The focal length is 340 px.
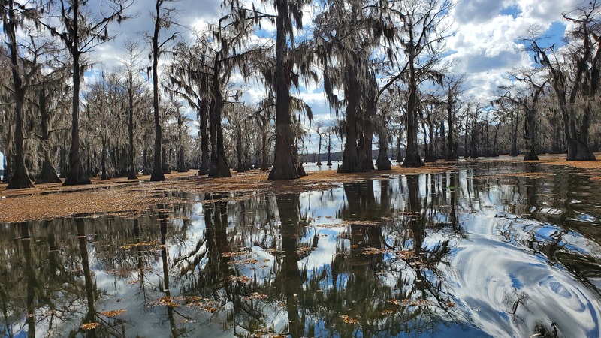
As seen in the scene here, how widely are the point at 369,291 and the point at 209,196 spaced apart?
9.34 metres

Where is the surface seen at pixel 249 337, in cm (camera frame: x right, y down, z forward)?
(-34, 112, 226)

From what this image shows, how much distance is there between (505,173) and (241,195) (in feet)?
39.6

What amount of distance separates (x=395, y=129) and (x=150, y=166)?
37.3m

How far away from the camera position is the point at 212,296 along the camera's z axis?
295cm

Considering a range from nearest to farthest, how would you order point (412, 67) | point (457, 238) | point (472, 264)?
point (472, 264) → point (457, 238) → point (412, 67)

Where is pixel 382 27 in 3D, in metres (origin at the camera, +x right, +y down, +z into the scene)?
(5.48, -9.52, 22.92)

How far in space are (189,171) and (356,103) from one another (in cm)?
3879

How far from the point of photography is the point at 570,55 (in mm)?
24766

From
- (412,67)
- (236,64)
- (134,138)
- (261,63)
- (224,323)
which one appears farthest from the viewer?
(134,138)

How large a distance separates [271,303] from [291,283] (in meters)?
0.43

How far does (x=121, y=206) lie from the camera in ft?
30.6

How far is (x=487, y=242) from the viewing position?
4078 mm

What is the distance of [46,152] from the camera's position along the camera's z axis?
26656mm

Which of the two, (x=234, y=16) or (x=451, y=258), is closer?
(x=451, y=258)

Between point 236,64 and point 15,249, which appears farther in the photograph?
point 236,64

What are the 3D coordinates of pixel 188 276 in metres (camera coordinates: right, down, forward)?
(-1.14, 1.09, 3.48)

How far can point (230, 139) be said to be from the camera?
1933 inches

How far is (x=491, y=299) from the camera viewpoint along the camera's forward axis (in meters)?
2.65

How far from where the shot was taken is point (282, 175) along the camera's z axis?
18.2 m

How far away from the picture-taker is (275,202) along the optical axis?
29.8 ft

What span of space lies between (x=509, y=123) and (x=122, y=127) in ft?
236

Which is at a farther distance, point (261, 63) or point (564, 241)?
point (261, 63)
